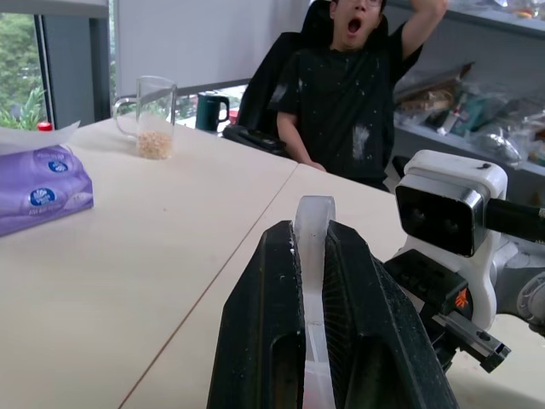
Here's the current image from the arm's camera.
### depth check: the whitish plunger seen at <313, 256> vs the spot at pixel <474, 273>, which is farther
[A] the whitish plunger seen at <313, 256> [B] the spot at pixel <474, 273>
B

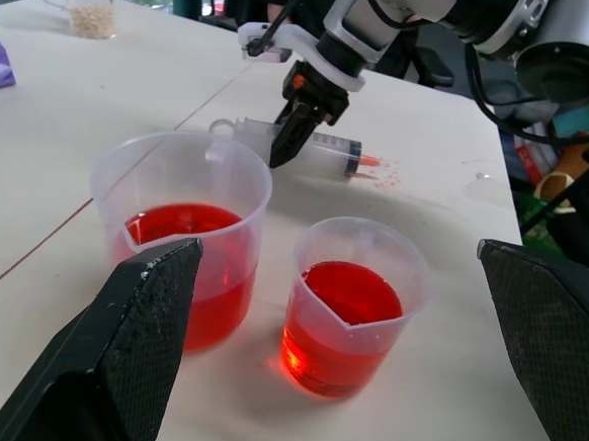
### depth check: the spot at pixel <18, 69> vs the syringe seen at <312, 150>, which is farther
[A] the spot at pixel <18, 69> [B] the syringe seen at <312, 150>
A

